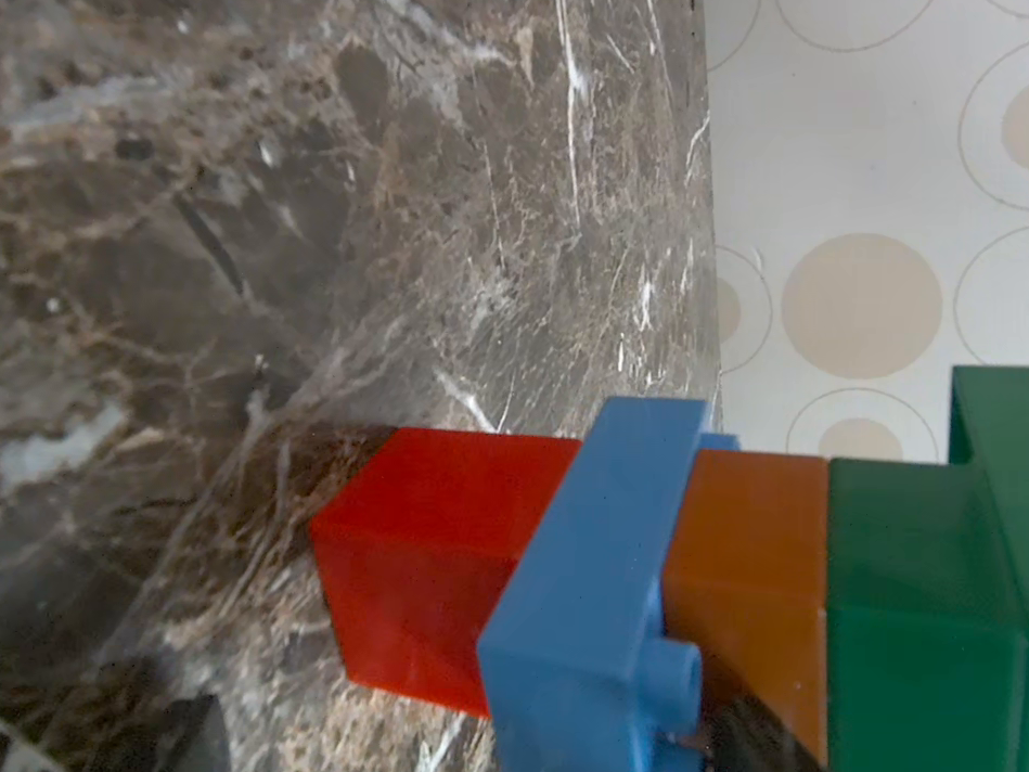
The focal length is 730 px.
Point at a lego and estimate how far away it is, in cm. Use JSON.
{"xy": [590, 683], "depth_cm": 8.2}
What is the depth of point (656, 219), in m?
0.353
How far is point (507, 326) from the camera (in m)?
0.195
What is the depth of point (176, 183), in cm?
9.8
